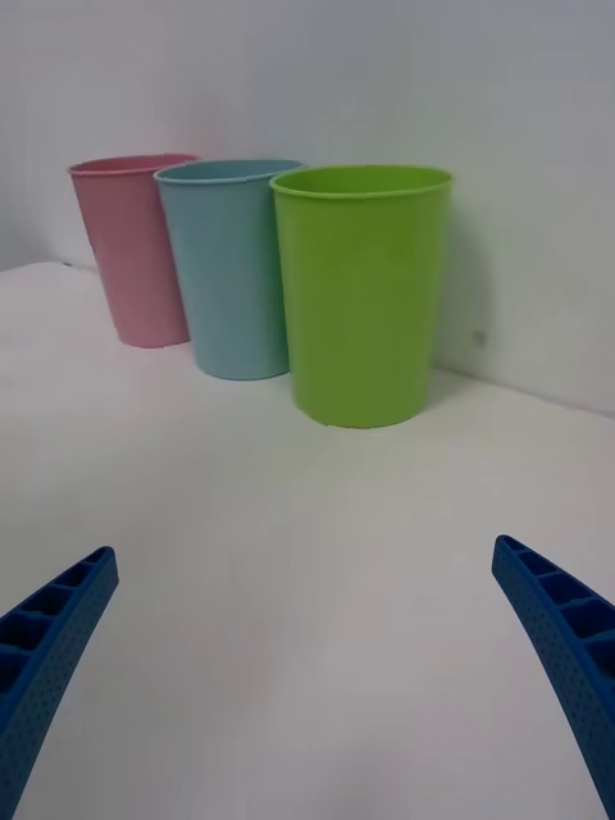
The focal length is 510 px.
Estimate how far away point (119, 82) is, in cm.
70.8
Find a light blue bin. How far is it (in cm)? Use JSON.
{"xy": [223, 235], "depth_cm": 50.3}
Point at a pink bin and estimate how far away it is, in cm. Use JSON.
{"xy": [122, 214], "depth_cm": 58.5}
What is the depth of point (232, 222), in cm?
49.6
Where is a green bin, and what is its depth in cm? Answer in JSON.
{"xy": [361, 269], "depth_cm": 41.6}
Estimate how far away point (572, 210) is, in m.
0.44
